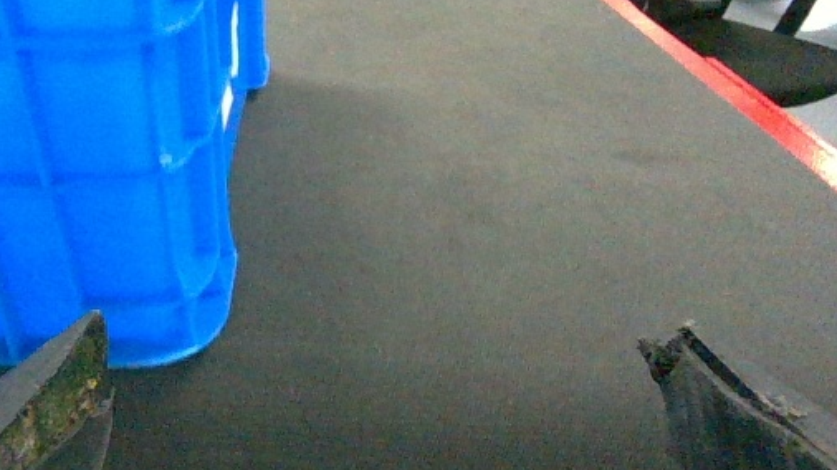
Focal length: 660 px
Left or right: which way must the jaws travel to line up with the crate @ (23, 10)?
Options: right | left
left
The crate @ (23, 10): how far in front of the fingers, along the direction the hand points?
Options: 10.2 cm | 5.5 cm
10.2 cm
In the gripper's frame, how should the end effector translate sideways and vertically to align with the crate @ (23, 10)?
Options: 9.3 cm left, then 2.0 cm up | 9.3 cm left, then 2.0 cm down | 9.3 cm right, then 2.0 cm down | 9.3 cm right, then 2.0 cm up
9.3 cm left, then 2.0 cm up
